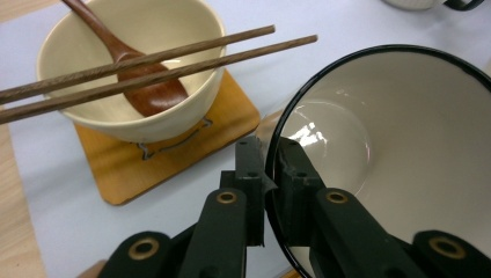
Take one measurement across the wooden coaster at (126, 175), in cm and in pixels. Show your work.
Actual size ~ 14.1 cm
Edges: (91, 167), (254, 107)
Size in pixels = sqrt((254 - 91)**2 + (167 - 107)**2) = 174 px
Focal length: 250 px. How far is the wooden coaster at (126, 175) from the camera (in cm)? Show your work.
Depth = focal length * actual size / size in pixels = 250 * 14.1 / 174 = 20.3 cm
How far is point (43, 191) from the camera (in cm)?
19.3
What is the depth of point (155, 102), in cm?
18.6
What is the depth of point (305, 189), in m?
0.076
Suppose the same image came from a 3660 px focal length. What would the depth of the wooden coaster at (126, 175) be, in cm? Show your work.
Depth = focal length * actual size / size in pixels = 3660 * 14.1 / 174 = 296.6 cm
